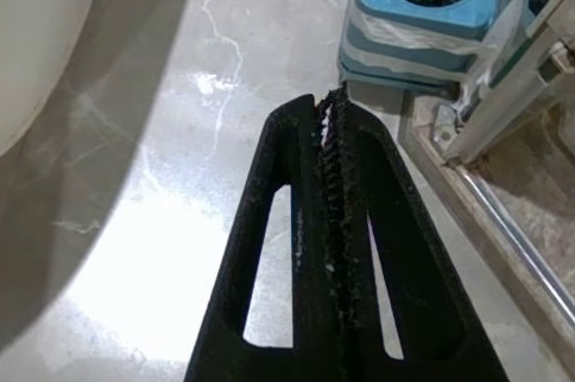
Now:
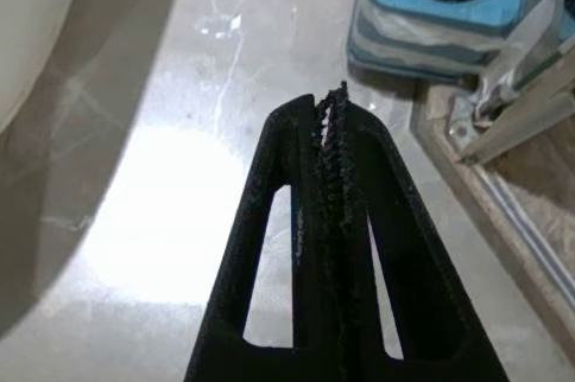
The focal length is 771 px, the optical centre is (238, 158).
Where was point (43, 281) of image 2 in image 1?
[51, 282]
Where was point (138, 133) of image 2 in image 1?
[145, 143]
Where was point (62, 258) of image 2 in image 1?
[74, 260]
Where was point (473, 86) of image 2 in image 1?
[455, 94]
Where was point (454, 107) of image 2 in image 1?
[438, 115]
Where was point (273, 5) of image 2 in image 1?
[270, 28]
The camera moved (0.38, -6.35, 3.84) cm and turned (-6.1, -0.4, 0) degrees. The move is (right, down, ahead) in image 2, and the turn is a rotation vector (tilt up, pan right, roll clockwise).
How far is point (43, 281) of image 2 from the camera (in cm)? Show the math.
Match in image 1: (51, 282)
Lens distortion: small
Corrected for the turn = (51, 282) rotated by (6.1, 0.4, 0) degrees = (59, 199)
Disparity in y = 199 - 281 = -82 px
Pixels from centre = 199 - 158 = 41 px
Depth = (focal length * move down - pixels from centre * move ahead) / disparity = (771 * (-6.35) - 41 * 3.84) / (-82) = (-4895.85 - 157.44) / (-82) = -5053.29 / (-82) = 61.6 cm
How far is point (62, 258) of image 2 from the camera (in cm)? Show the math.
Match in image 1: (74, 260)
Lens distortion: small
Corrected for the turn = (74, 260) rotated by (6.1, 0.4, 0) degrees = (81, 177)
Disparity in y = 177 - 258 = -81 px
Pixels from centre = 177 - 158 = 19 px
Depth = (focal length * move down - pixels from centre * move ahead) / disparity = (771 * (-6.35) - 19 * 3.84) / (-81) = (-4895.85 - 72.96) / (-81) = -4968.81 / (-81) = 61.3 cm
